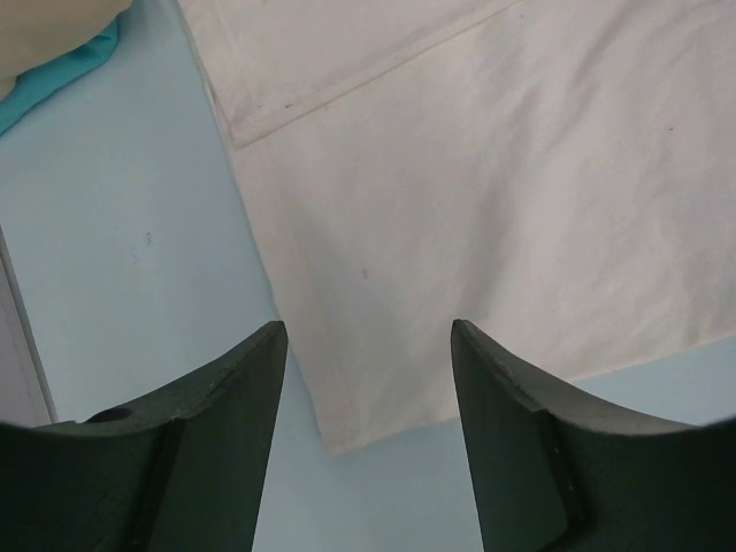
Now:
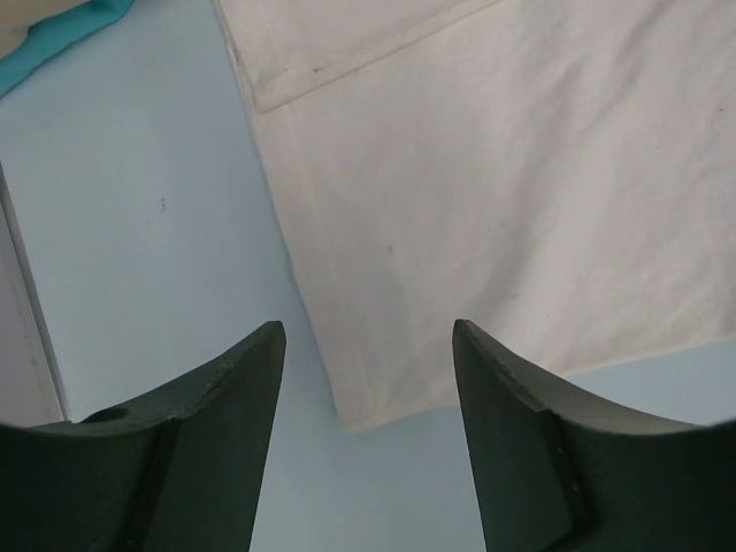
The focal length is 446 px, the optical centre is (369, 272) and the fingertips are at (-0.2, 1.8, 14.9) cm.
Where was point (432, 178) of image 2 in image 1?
[403, 203]
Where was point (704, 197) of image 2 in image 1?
[660, 213]
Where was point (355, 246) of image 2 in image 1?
[332, 271]
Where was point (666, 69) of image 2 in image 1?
[617, 93]
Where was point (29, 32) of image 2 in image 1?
[17, 81]
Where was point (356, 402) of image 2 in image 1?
[339, 424]
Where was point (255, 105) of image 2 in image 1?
[232, 140]
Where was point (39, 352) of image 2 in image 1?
[34, 383]
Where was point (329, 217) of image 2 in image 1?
[306, 244]
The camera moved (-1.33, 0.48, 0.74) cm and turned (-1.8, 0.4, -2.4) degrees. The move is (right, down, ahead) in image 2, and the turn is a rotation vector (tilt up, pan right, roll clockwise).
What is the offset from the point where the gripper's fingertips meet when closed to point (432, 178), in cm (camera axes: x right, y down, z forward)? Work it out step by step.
Match in image 1: (403, 203)
Lens distortion: small
With the camera's turn undone = (403, 203) rotated by (1.8, -0.4, 2.4) degrees = (403, 190)
Shift in x = 403 - 432 = -29 px
Pixels from centre = 403 - 369 = 34 px
Depth = (focal length * move right - pixels from centre * move ahead) / shift = (446 * (-1.33) - 34 * 0.74) / (-29) = (-593.18 - 25.16) / (-29) = -618.34 / (-29) = 21.3 cm
Right of the camera = (x - centre x) * depth / focal length = (432 - 369) * 21.3 / 446 = 3.0 cm
Down from the camera = (y - centre y) * depth / focal length = (178 - 272) * 21.3 / 446 = -4.5 cm
From the fingertips = (right, down, depth) - fingertips = (3.0, -4.5, 21.3) - (-0.2, 1.8, 14.9) = (3.2, -6.3, 6.4) cm
Is that point where the fingertips would close? no
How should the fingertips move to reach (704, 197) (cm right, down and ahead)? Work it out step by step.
Match in image 1: (660, 213)
Lens distortion: small
With the camera's turn undone = (660, 213) rotated by (1.8, -0.4, 2.4) degrees = (659, 211)
Shift in x = 659 - 704 = -45 px
Pixels from centre = 659 - 369 = 290 px
Depth = (focal length * move right - pixels from centre * move ahead) / shift = (446 * (-1.33) - 290 * 0.74) / (-45) = (-593.18 - 214.6) / (-45) = -807.78 / (-45) = 18.0 cm
Right of the camera ~ 13.8 cm
Down from the camera ~ -3.1 cm
From the fingertips = (right, down, depth) - fingertips = (13.8, -3.1, 18.0) - (-0.2, 1.8, 14.9) = (14.0, -4.9, 3.1) cm
Is that point where the fingertips would close? no
